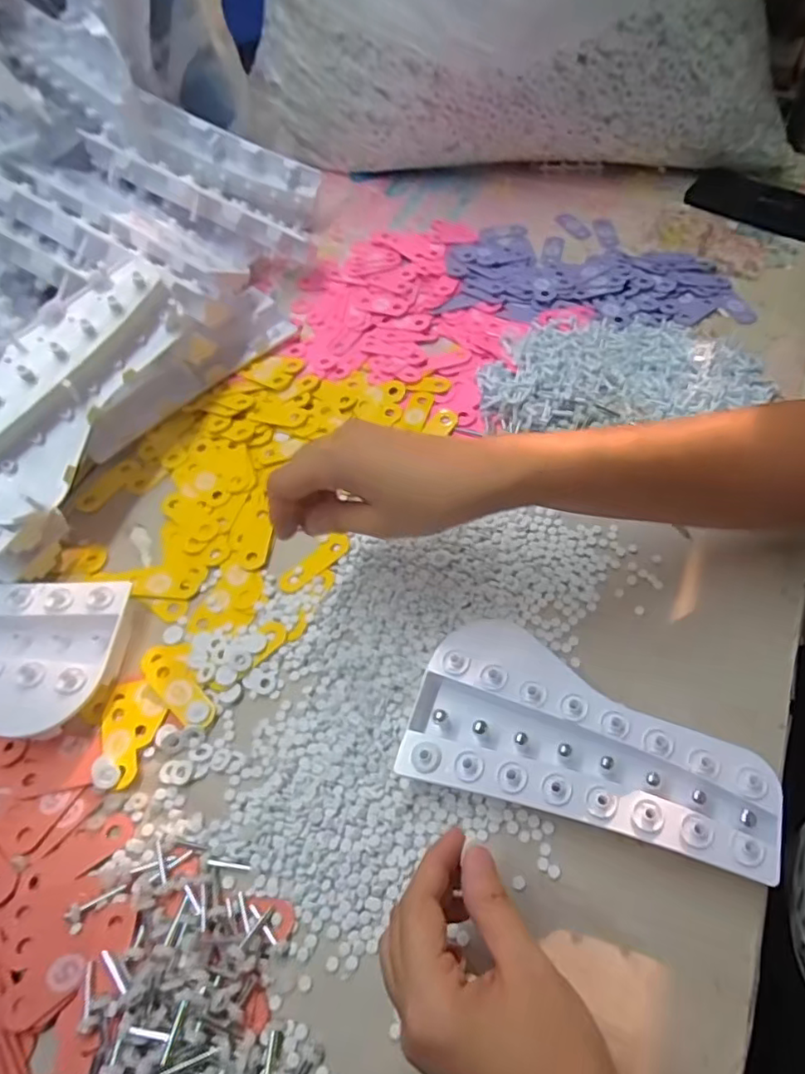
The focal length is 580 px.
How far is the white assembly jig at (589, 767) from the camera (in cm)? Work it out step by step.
Edges: (418, 691), (782, 803)
True size ≈ 24.6 cm
Size in pixels = √((782 − 418)² + (803 − 691)²) = 381 px
Distance = focal length × true size ÷ size in pixels = 580 × 24.6 ÷ 381 = 37.4 cm
